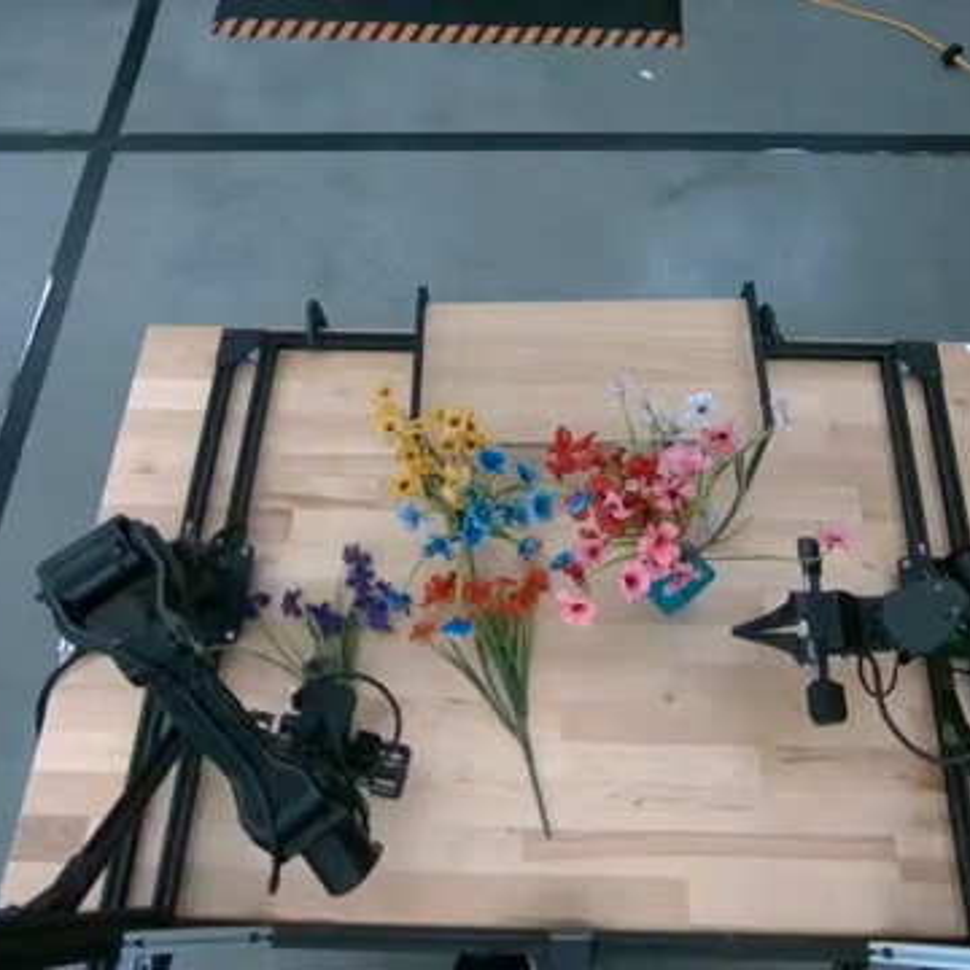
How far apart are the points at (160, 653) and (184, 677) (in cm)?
2.8
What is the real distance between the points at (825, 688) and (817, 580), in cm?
11.5
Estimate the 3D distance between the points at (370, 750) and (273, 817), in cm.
19.7
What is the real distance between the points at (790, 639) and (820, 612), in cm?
6.8
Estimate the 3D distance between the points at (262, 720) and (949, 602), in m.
0.685
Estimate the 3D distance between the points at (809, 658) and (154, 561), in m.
0.613
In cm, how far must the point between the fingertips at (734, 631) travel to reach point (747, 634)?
1.7
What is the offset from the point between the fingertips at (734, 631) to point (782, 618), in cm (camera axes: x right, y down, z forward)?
4.4, -1.9, -2.8
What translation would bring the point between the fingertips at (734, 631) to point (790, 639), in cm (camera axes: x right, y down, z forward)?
4.9, 0.1, -4.3
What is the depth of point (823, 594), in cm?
81.8
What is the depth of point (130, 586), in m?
0.676
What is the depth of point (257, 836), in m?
0.710
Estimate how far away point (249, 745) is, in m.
0.696
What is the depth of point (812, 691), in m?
0.841
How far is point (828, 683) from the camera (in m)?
0.839
